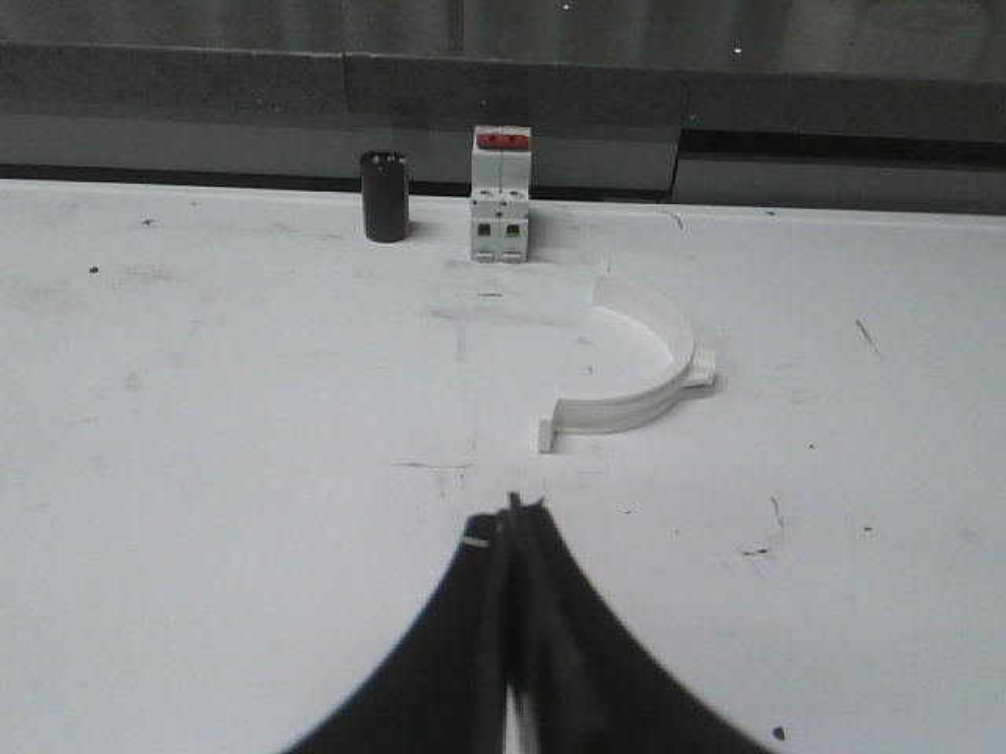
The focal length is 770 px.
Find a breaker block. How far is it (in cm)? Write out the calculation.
Location: (500, 195)
Edge pixels: (470, 192), (528, 194)
Span in pixels = sqrt((528 - 470)^2 + (194 - 192)^2) = 58 px
Real span ≈ 3.5 cm
Distance from the camera = focal length * real span / span in pixels = 770 * 3.5 / 58 = 46.5 cm
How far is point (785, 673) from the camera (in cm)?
26.3
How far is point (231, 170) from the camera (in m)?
0.559
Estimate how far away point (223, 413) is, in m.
0.361
